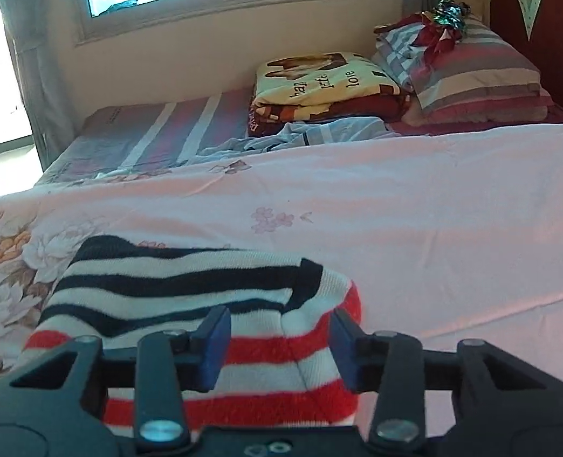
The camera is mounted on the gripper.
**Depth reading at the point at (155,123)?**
It's about 1518 mm away.

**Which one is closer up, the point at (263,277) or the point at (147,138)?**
Pretty sure it's the point at (263,277).

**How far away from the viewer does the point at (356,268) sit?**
295 mm or so.

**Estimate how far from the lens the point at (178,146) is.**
It's roughly 1257 mm from the lens.

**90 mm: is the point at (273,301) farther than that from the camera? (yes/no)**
yes

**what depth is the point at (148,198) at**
Approximately 416 mm.

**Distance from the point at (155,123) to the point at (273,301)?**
Around 1461 mm, point to point.

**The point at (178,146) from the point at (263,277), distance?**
Approximately 1101 mm.

